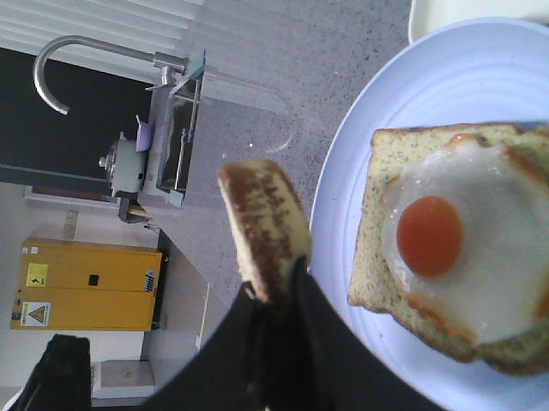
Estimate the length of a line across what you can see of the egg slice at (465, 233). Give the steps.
Real size ≈ 7.6 cm
Edges: (465, 135), (465, 339)
Apparent size = 339 - 135 = 204 px
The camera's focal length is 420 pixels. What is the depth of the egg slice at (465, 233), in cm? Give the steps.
Distance = focal length * real size / apparent size = 420 * 7.6 / 204 = 15.6 cm
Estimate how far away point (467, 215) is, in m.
0.155
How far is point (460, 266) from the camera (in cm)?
15.7
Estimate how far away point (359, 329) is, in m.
0.256
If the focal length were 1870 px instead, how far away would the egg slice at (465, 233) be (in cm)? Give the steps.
Distance = focal length * real size / apparent size = 1870 * 7.6 / 204 = 69.7 cm
